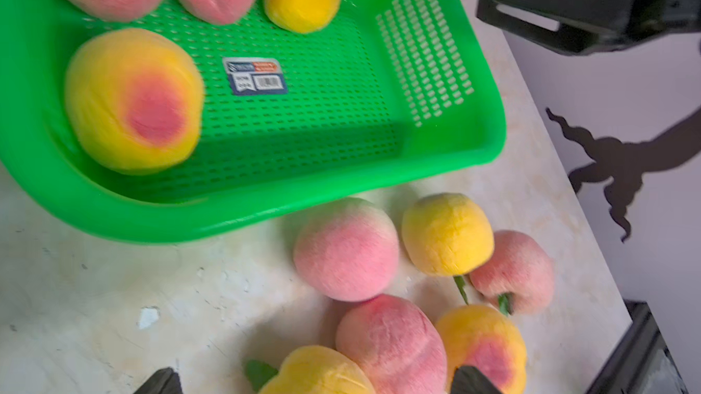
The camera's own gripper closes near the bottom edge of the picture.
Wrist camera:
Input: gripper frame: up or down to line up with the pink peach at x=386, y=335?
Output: Down.
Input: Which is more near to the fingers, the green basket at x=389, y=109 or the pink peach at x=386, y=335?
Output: The pink peach.
